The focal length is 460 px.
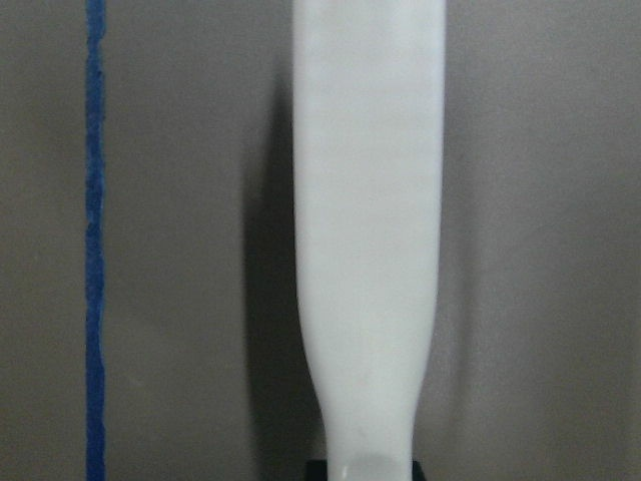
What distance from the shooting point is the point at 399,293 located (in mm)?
119

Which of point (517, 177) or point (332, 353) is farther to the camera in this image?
point (517, 177)

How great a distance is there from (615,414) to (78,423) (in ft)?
0.878

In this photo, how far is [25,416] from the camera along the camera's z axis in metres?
0.234

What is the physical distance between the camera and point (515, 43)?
0.215m

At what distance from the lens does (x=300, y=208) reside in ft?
0.398

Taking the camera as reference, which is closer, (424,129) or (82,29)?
(424,129)

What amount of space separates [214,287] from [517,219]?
15.0cm

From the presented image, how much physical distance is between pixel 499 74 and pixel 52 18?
0.214 meters

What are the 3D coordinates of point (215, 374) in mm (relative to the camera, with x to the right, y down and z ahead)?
(-53, 67, 230)

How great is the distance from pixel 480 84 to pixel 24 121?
21.9 centimetres

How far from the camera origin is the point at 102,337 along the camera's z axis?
0.756 ft

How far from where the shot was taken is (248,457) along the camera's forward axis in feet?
0.762

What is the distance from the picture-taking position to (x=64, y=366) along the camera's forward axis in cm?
23.2

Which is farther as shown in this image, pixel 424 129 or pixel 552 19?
pixel 552 19

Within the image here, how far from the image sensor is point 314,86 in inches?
4.60

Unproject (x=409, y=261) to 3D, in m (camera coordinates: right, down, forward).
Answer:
(0.022, 0.006, 0.119)

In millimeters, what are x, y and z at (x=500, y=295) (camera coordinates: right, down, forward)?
(86, 27, 224)

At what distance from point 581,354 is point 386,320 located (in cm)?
15.8

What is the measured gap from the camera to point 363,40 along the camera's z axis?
0.115m

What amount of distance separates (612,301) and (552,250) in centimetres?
3.9
